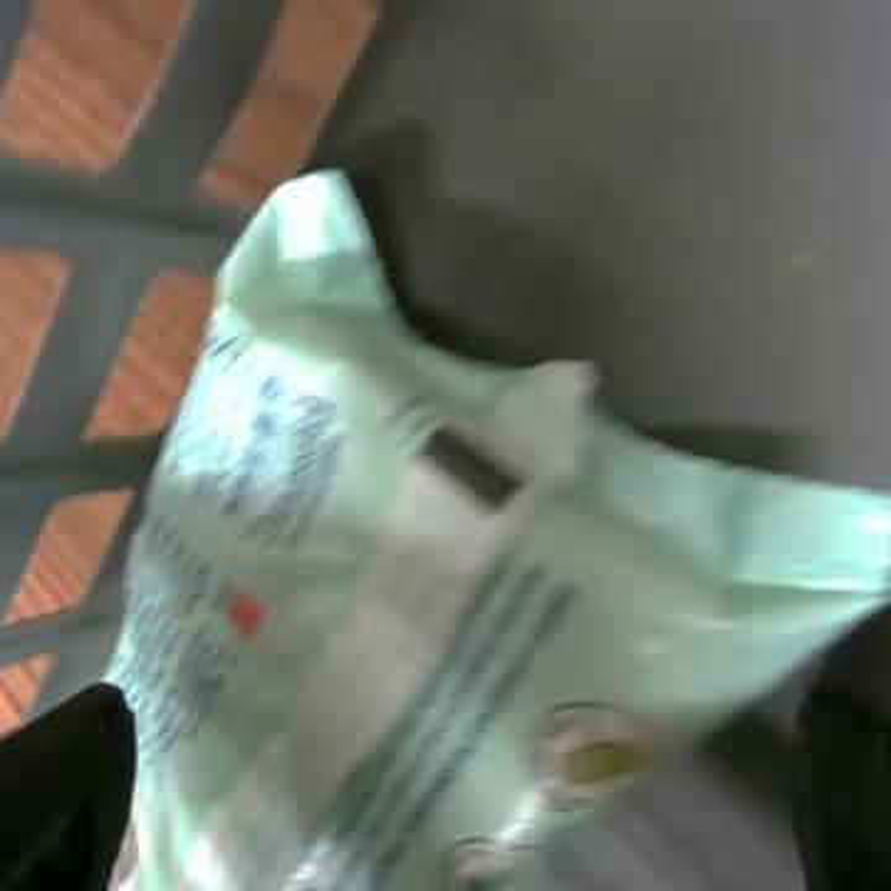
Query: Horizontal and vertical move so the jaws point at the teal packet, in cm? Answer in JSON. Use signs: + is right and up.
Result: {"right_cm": 0.2, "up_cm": 2.3}
